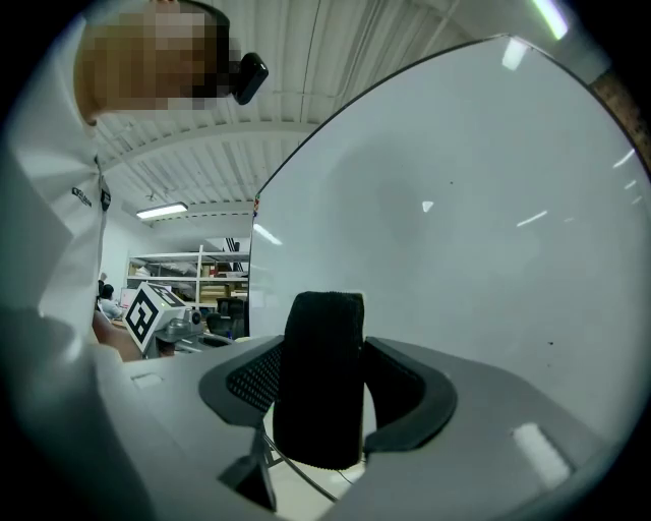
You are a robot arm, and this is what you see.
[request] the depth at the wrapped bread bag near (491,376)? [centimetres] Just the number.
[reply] no wrapped bread bag in view
